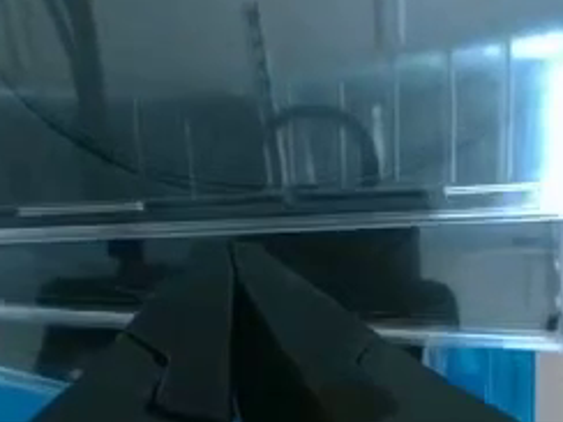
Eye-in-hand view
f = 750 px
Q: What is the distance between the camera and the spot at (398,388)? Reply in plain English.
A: Measured from the camera, the spot at (398,388) is 6.7 cm away.
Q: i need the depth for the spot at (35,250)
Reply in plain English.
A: Judging by eye, the spot at (35,250) is 11.3 cm from the camera.
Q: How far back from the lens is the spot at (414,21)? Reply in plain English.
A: The distance from the camera to the spot at (414,21) is 11.4 cm.
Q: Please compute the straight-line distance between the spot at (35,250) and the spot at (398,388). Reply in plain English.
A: From the spot at (35,250) to the spot at (398,388) it is 6.6 cm.
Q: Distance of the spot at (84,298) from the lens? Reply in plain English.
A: Relative to the camera, the spot at (84,298) sits at a depth of 11.3 cm.
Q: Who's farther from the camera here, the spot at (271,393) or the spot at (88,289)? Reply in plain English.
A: Between the spot at (271,393) and the spot at (88,289), the one lying at greater depth is the spot at (88,289).
